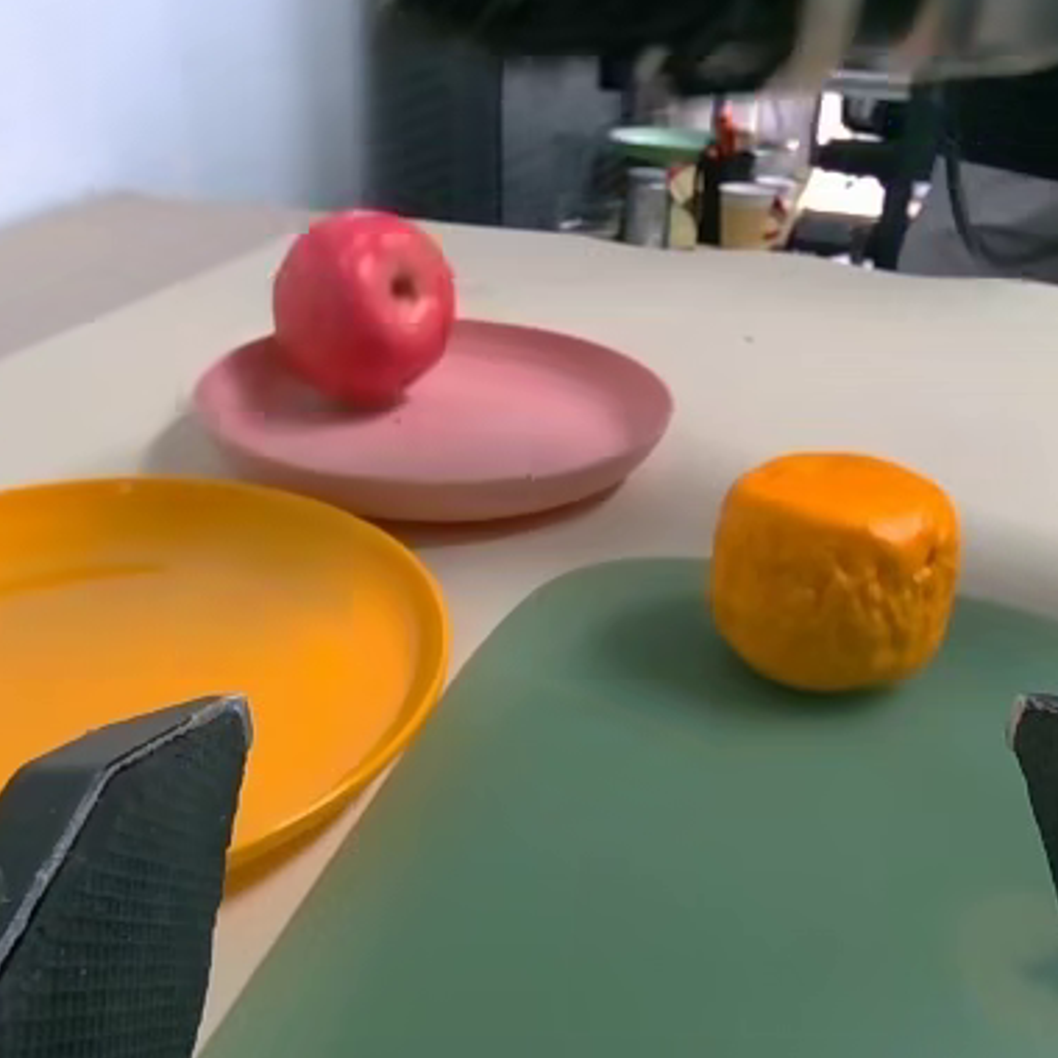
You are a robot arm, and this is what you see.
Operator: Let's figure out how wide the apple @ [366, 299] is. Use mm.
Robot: 73
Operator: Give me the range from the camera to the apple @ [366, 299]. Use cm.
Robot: 43.1
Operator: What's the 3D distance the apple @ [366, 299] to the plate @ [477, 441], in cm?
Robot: 7.1
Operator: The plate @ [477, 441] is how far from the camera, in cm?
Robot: 45.1
